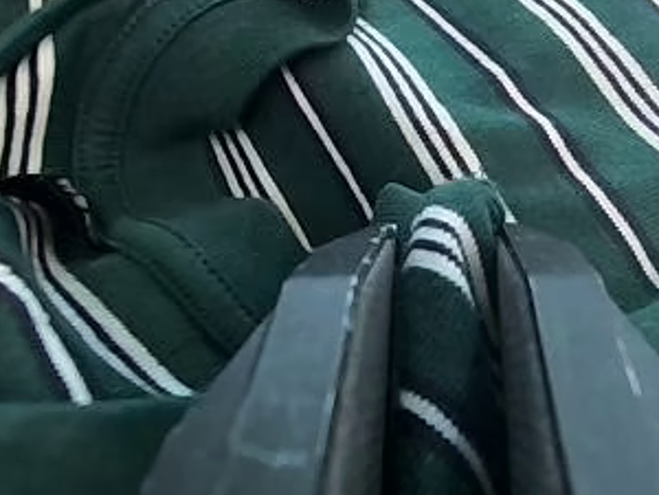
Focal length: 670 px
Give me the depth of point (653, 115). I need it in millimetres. It's roughly 115 mm from the lens.
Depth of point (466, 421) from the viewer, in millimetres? Depth: 78 mm.
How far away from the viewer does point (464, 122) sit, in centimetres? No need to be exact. 12 cm or so.
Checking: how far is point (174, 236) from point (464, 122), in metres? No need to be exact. roughly 0.05 m
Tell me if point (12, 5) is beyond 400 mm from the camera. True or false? False
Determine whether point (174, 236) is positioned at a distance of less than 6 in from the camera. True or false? True
